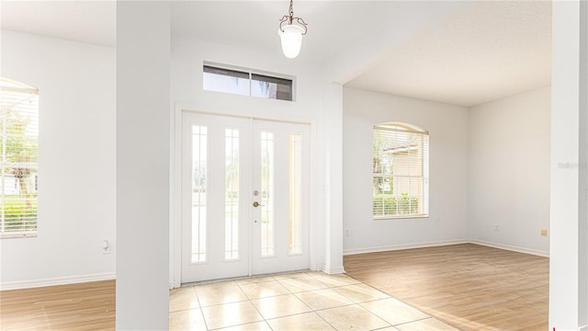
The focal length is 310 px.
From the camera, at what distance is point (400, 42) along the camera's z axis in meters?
3.20

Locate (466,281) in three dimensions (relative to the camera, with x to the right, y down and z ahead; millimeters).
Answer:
(2184, 1474, 3947)

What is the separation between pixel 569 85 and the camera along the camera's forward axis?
196 cm

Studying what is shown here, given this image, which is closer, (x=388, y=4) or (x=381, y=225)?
(x=388, y=4)

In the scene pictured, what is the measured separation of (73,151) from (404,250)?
17.9 feet

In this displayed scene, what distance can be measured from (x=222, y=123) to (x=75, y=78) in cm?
188

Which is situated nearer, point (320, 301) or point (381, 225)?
point (320, 301)

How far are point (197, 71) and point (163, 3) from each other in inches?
94.8

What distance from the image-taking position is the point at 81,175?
3.88 metres

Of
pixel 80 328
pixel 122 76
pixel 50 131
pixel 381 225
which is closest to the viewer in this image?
pixel 122 76

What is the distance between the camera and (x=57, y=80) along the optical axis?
3.81 metres

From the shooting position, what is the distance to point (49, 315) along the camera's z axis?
9.46 feet

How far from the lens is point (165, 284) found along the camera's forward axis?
59.9 inches

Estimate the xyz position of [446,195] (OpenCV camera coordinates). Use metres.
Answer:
(3.19, 0.62, 6.48)

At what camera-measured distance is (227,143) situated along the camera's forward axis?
4070mm

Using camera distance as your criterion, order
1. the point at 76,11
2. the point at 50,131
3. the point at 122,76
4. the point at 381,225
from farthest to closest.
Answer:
the point at 381,225 > the point at 50,131 > the point at 76,11 > the point at 122,76

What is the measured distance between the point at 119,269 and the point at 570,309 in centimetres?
258

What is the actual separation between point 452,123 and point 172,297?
616cm

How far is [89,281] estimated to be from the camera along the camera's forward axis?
3.84 m

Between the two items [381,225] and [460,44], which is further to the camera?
[381,225]

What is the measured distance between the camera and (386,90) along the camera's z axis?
5727mm

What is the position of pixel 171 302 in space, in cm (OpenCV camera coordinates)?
(-127, 141, 322)

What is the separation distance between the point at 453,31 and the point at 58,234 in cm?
521
